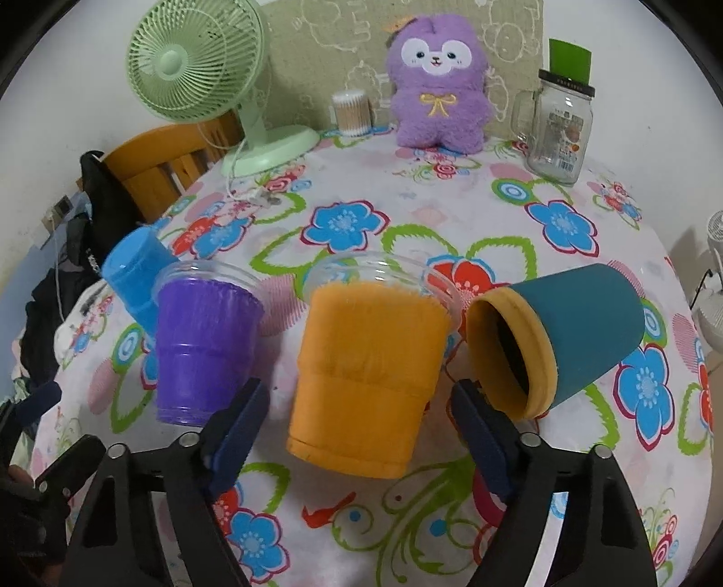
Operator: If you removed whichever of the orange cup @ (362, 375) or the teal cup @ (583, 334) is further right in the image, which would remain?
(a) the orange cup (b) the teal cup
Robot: a
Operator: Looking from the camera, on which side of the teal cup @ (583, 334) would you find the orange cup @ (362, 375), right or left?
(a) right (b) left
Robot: b
